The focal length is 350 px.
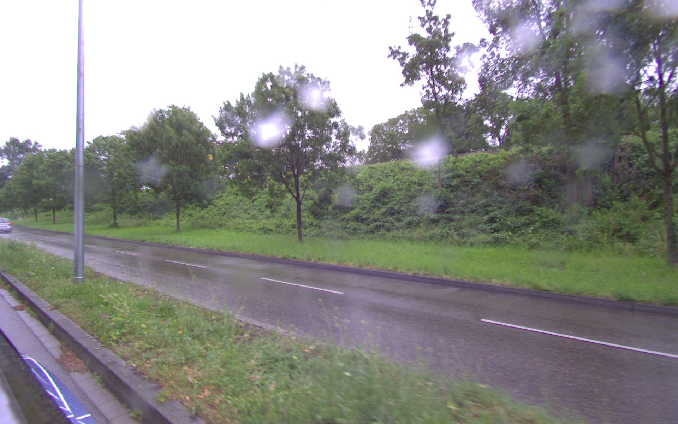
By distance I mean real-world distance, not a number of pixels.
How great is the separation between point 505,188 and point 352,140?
9.10 m

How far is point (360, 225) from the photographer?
22.0 m

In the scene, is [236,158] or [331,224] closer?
[236,158]

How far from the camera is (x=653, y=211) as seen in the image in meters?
13.9

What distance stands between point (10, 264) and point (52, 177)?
46802mm

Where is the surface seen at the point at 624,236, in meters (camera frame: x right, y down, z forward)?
(10.87, 0.93, 13.17)

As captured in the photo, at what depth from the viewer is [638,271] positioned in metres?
9.30

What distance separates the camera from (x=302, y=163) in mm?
20001

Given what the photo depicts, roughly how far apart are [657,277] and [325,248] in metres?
11.0

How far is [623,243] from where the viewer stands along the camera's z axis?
41.0ft

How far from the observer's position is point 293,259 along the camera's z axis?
1361cm

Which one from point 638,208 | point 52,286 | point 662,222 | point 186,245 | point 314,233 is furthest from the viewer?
point 314,233

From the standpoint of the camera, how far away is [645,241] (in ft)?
40.3

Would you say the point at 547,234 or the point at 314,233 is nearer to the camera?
the point at 547,234

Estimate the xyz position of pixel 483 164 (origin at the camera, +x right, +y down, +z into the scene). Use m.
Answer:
(9.69, -2.88, 22.74)

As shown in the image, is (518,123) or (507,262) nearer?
(518,123)

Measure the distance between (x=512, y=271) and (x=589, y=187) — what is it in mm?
9358

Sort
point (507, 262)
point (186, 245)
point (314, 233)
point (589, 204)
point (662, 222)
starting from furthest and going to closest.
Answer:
point (314, 233) > point (186, 245) > point (589, 204) > point (662, 222) > point (507, 262)

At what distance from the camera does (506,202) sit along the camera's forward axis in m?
18.3

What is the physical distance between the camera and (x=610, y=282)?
792 centimetres

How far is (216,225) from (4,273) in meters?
21.2

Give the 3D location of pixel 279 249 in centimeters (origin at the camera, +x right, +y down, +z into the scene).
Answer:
(-244, 167, 1569)

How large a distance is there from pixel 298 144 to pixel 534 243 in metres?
10.7
